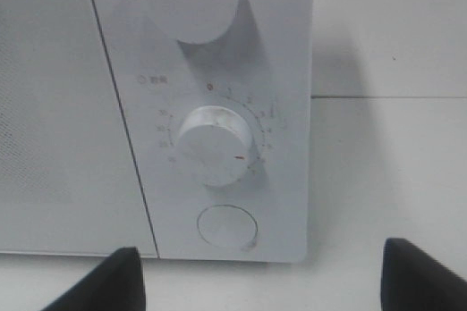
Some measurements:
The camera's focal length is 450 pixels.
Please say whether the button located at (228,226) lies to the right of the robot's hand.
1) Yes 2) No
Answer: 2
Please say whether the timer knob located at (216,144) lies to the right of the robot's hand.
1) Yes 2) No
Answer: 2
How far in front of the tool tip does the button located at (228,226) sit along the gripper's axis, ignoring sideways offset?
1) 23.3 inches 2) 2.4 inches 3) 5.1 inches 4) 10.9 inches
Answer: 3
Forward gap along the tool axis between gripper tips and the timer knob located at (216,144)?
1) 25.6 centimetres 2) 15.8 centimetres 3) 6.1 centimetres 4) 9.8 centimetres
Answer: 4
